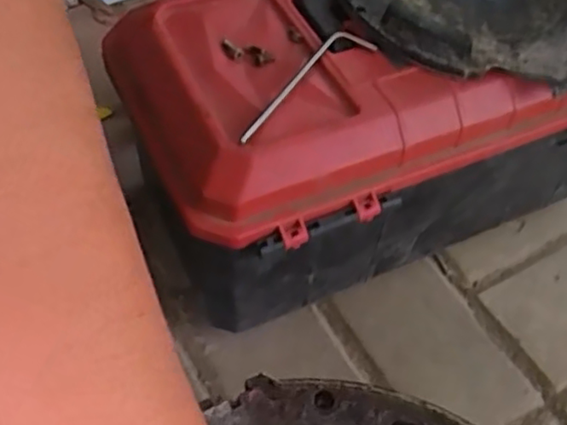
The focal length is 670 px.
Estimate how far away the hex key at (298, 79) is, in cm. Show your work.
Edge pixels: (239, 141), (376, 45)
Real size ≈ 9.5 cm
Size in pixels = √((376 - 239)² + (141 - 45)²) = 167 px
Depth = focal length × real size / size in pixels = 670 × 9.5 / 167 = 38.1 cm
